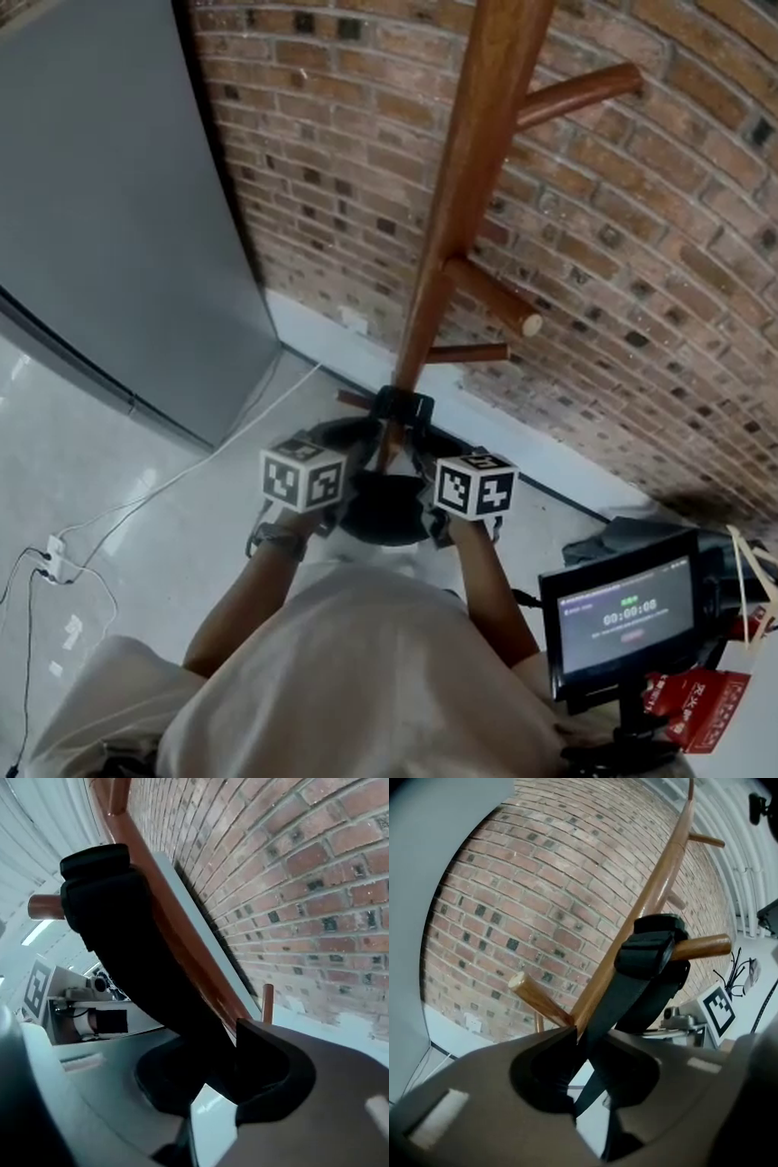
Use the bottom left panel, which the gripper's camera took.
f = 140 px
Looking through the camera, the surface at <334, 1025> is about 38.7 centimetres away.
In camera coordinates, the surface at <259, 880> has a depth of 32.3 centimetres.
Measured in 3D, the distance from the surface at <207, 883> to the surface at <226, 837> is 27.0 centimetres.
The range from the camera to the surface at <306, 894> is 22.4 centimetres.
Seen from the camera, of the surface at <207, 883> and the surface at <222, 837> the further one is the surface at <207, 883>.
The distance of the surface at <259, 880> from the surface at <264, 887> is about 2.9 centimetres.
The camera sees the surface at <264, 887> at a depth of 32.5 centimetres.
